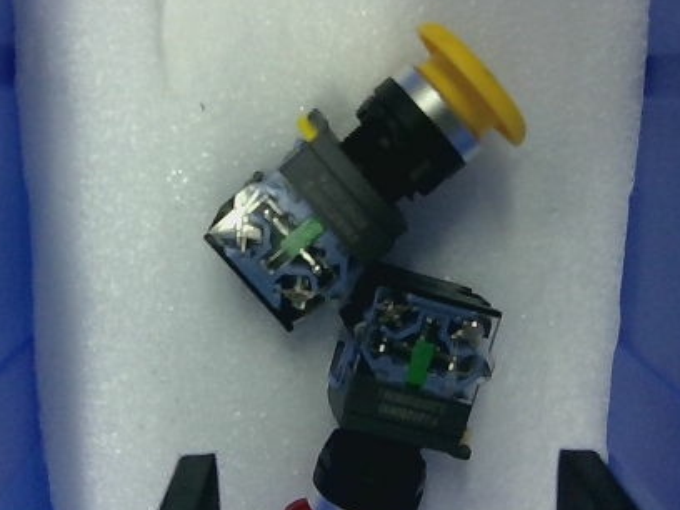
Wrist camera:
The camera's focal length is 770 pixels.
lens-to-yellow button near 360,184 distance - 0.182 m
estimated 3D distance, the surface at 554,219 to the surface at 474,255 - 0.025 m
viewer distance to the surface at 629,489 - 0.221 m
the red button near 394,425 camera distance - 0.197 m
distance between the red button near 394,425 and the yellow button near 360,184 - 0.062 m
the surface at 202,75 z distance from camera - 0.204 m
